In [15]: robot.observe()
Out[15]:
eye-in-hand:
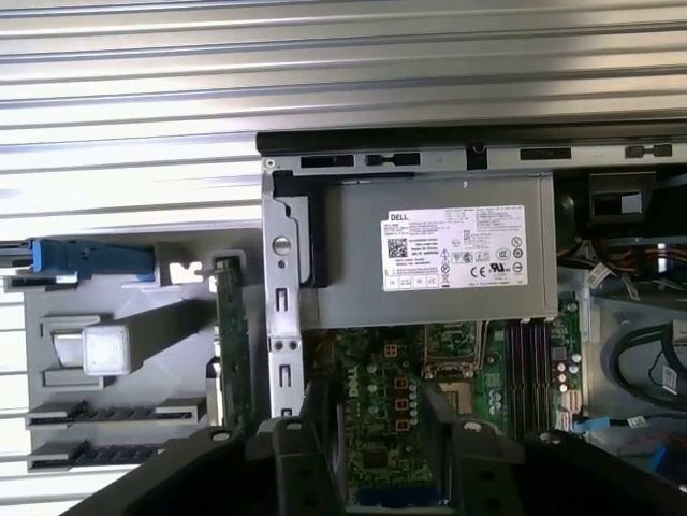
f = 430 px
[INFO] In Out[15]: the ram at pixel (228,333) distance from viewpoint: 0.31m
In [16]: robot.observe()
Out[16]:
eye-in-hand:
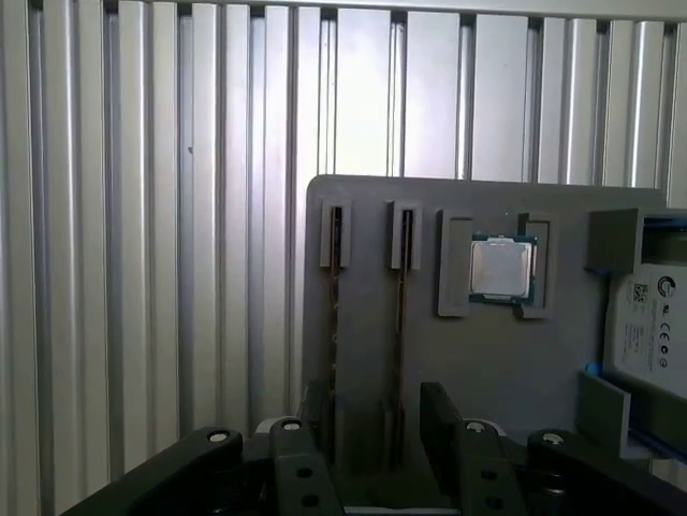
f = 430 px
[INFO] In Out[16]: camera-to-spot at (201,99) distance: 0.24m
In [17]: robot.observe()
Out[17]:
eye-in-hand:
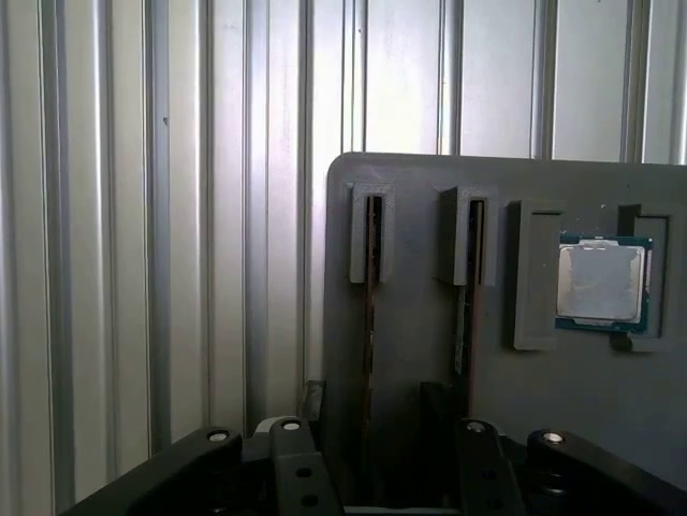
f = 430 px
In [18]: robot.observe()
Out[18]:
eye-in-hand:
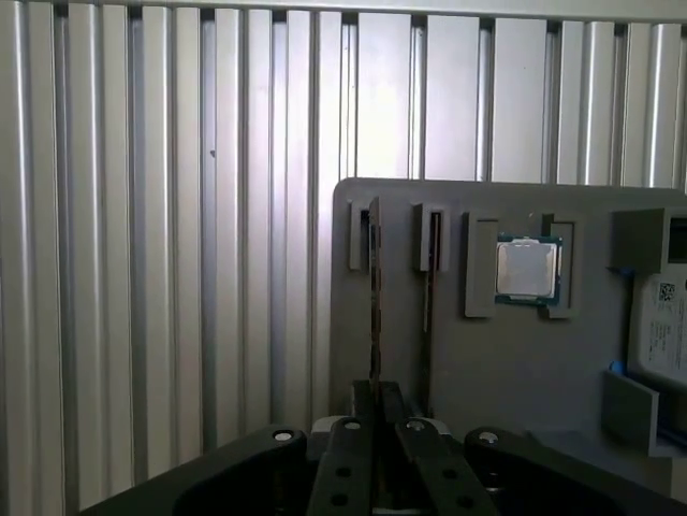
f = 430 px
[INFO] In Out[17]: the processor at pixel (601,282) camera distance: 0.16m
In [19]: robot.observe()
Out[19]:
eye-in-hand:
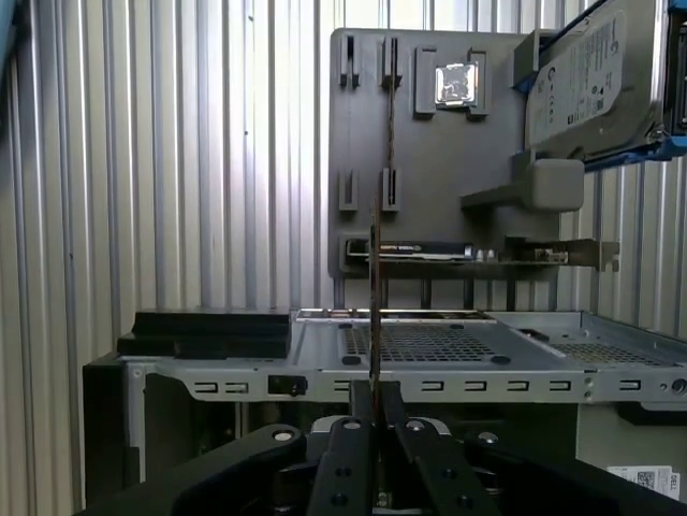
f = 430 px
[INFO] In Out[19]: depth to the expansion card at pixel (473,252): 0.31m
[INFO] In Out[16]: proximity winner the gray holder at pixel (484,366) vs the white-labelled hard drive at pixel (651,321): the white-labelled hard drive
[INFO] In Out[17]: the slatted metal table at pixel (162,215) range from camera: 0.17m
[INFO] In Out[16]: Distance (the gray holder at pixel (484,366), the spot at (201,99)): 0.22m
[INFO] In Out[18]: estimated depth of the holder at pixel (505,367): 0.24m
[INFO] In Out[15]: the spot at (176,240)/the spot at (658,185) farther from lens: the spot at (176,240)
